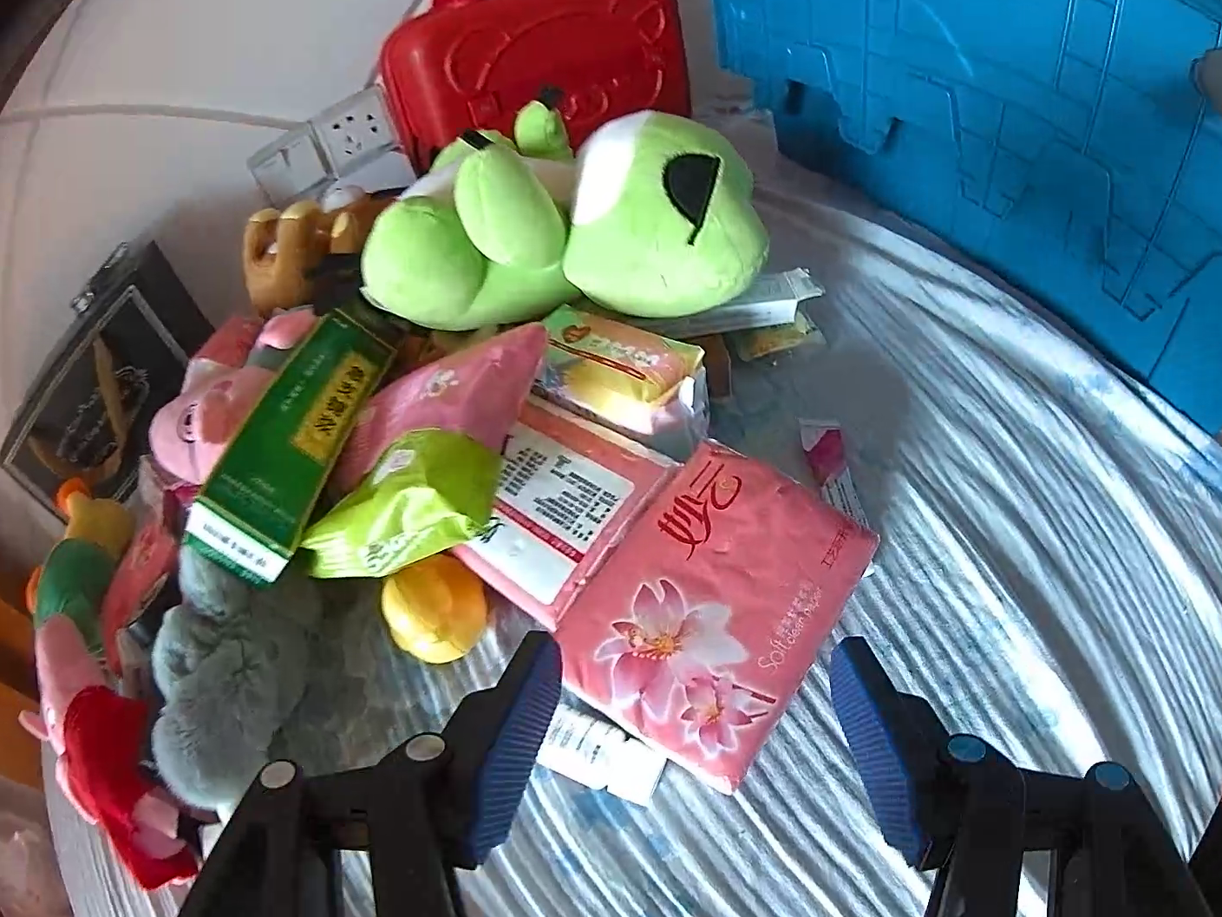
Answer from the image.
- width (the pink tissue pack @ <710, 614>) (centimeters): 8.5
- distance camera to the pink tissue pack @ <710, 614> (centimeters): 19.0
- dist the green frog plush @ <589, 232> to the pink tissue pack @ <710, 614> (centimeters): 16.6
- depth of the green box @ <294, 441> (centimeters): 20.3
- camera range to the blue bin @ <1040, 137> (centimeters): 20.9
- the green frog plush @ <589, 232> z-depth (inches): 8.2
